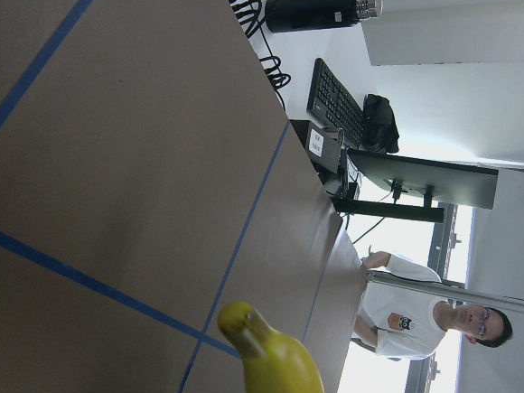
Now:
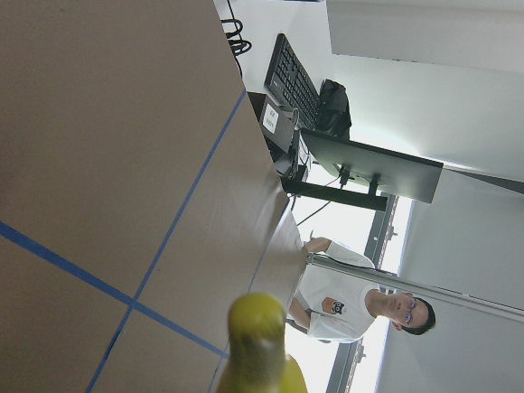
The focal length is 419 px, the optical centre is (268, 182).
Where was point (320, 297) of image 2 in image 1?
[385, 313]
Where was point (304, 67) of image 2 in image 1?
[345, 86]
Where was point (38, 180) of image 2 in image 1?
[111, 232]
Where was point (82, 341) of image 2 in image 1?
[159, 375]
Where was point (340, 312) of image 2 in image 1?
[407, 327]
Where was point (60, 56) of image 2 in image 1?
[121, 120]
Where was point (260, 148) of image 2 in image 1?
[308, 174]
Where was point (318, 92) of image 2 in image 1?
[361, 108]
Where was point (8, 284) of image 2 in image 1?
[93, 328]
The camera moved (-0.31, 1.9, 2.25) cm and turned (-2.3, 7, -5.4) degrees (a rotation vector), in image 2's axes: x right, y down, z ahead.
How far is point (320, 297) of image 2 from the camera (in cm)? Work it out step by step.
Match in image 1: (385, 313)
Lens distortion: small
Without the rotation = (385, 313) rotated by (2.3, -7, 5.4) degrees = (319, 300)
Parallax in y = 300 − 297 = 3 px, too small to triangulate
Depth ≈ 225.1 cm
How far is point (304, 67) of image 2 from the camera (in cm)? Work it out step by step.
Match in image 1: (345, 86)
Lens distortion: small
Without the rotation = (345, 86) rotated by (2.3, -7, 5.4) degrees = (303, 75)
Parallax in y = 75 − 67 = 8 px, too small to triangulate
Depth ≈ 129.5 cm
